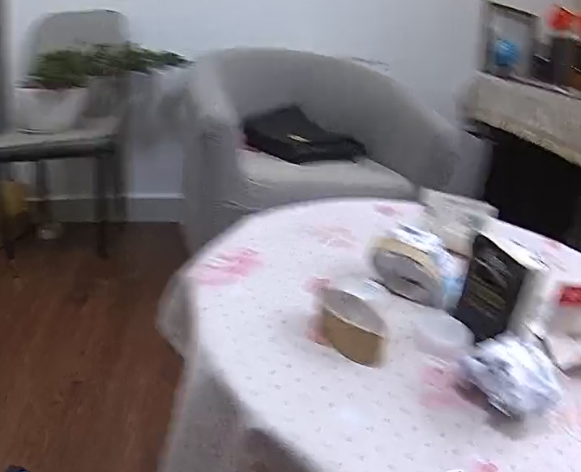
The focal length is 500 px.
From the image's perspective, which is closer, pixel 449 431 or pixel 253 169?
pixel 449 431

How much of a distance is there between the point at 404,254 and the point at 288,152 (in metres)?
1.074

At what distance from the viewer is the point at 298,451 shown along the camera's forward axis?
222mm

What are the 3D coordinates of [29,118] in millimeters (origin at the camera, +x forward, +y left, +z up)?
(1357, 778, 396)

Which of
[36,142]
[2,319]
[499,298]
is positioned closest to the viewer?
[499,298]

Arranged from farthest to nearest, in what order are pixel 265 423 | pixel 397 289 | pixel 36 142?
pixel 36 142 > pixel 397 289 > pixel 265 423

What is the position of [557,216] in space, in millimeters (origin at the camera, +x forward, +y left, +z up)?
(1731, -1027, 116)

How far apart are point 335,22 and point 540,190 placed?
0.949 meters

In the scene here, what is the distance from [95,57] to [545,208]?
163.3 centimetres

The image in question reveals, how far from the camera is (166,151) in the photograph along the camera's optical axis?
1.806 metres

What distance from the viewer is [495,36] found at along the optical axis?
5.716ft

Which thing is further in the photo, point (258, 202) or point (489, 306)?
point (258, 202)

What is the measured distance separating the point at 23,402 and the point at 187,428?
824mm

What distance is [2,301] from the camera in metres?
1.269

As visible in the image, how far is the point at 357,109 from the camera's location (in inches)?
61.81

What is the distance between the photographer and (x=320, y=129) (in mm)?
1583

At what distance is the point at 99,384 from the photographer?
99.2 cm

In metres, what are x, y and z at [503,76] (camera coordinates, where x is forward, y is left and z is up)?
(1.732, -0.820, 0.639)

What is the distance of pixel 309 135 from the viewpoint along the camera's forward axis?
148.9 cm

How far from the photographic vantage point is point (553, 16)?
1.713 m

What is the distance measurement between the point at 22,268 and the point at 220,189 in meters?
0.788

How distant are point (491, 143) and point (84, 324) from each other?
1.429 m
